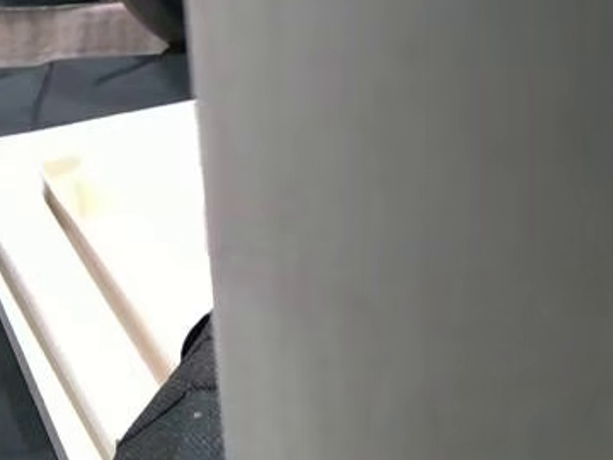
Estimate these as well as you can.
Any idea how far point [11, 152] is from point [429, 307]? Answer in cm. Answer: Roughly 40.4 centimetres
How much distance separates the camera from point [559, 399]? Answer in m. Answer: Roughly 0.049 metres
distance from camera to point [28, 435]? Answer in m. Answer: Roughly 0.261 metres
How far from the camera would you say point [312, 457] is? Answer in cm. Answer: Roughly 5.5 centimetres
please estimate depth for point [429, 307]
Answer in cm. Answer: Roughly 4.8 centimetres
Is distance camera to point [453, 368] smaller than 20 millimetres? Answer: No
